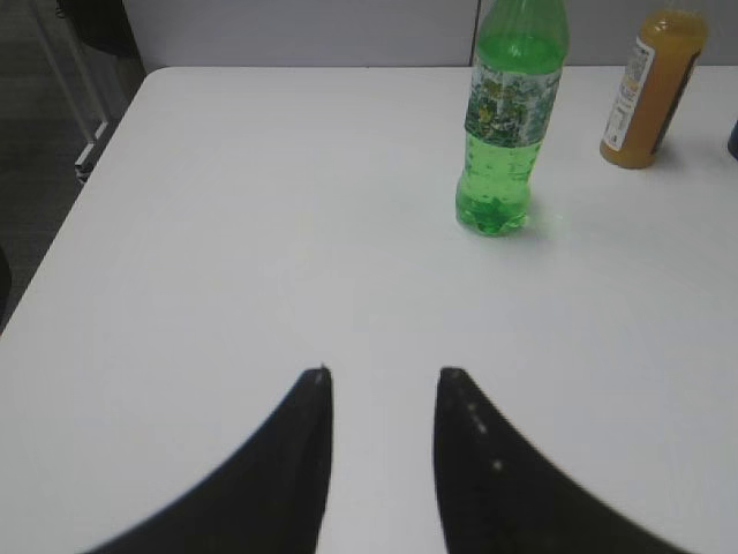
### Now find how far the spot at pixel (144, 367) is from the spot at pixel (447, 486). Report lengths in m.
0.348 metres

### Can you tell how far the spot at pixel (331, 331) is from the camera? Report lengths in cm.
43.0 centimetres

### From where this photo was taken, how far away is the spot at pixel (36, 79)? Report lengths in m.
2.044 metres

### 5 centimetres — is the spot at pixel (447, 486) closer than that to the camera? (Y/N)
N

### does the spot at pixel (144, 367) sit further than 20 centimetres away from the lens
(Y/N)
Y

